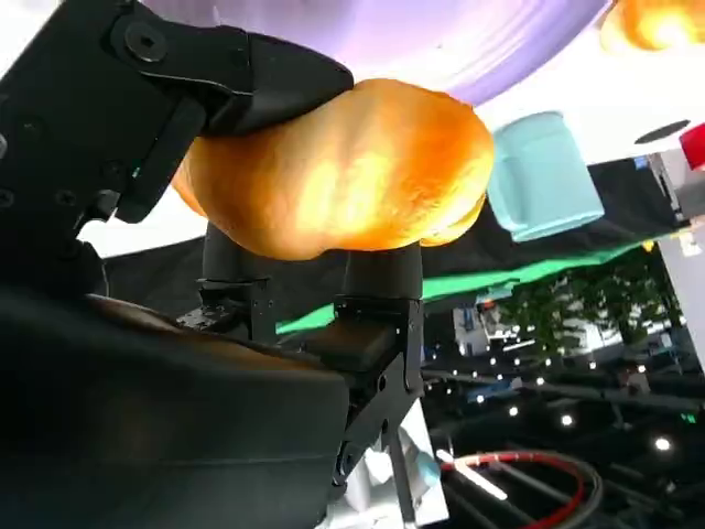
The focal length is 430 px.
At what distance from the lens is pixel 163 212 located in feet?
1.234

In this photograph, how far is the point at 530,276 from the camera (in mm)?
1008

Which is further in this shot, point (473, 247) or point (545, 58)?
point (473, 247)

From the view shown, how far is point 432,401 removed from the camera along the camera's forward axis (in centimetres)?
501.5

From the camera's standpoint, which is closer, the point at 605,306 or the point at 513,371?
the point at 605,306

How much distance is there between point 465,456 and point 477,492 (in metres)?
0.381

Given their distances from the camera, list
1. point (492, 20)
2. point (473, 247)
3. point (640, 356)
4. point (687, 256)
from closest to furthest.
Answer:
1. point (492, 20)
2. point (473, 247)
3. point (687, 256)
4. point (640, 356)

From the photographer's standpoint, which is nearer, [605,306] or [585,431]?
[605,306]

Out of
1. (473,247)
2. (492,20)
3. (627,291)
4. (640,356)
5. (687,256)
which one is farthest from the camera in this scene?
(640,356)

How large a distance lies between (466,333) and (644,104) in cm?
468.4

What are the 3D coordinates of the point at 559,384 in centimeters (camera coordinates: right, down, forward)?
(236.3, 132.7, 491.9)

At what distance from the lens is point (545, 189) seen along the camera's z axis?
0.351 meters

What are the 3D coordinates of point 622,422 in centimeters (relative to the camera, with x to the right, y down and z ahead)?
(293.0, 167.6, 463.7)

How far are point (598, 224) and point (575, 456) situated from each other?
189.93 inches

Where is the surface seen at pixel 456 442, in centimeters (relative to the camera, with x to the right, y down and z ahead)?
(120.8, 202.8, 500.6)

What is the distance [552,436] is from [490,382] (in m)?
0.904

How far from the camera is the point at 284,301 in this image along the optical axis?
2.710 feet

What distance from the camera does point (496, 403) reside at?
16.459 ft

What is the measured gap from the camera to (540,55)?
22.0 cm

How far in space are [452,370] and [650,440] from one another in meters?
2.124

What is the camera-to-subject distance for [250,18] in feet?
0.578

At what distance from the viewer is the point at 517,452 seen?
16.188 ft

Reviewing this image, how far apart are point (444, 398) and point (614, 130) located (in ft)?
16.154
